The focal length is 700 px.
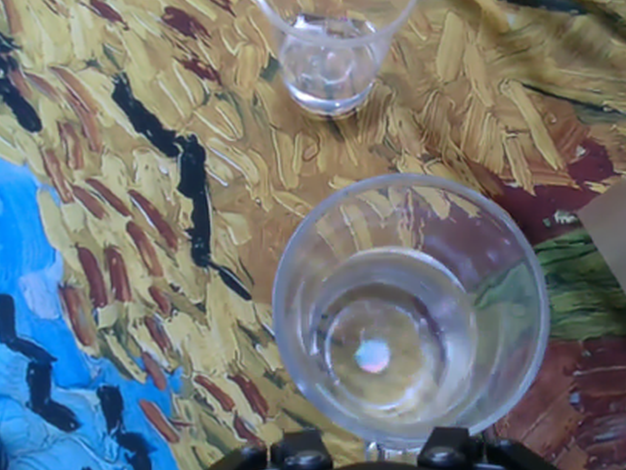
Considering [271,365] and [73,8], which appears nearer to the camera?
[271,365]

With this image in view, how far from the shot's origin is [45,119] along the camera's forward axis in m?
0.374

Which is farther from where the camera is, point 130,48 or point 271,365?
point 130,48

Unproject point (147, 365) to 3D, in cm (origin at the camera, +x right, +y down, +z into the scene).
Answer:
(-7.8, 6.2, 34.2)

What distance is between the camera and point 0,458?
0.330 meters

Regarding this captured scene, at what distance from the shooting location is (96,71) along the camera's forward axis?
38.2cm

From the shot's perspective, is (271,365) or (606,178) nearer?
(271,365)

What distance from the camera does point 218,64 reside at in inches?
15.16

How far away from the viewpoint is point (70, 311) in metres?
0.347

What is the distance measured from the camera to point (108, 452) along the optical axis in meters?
0.331

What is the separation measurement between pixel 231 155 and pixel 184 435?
141 millimetres

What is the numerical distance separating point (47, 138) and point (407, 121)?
185 mm

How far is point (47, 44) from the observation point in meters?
0.385

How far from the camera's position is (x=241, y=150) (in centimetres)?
37.2

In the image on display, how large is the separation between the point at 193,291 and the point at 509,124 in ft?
0.627

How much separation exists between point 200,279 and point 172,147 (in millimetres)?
72

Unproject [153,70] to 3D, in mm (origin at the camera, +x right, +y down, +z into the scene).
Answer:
(-83, -87, 383)

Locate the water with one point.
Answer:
(382, 343)
